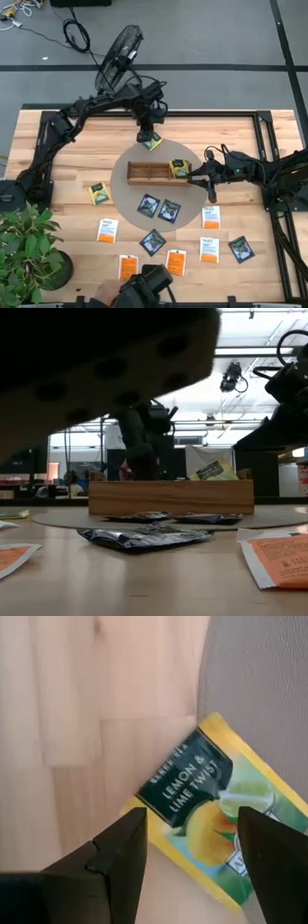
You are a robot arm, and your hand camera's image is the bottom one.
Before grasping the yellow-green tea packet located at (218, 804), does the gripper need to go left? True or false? False
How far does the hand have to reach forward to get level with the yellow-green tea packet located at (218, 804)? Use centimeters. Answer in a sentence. The approach depth from the fingertips to the yellow-green tea packet located at (218, 804) is about 2.1 cm.
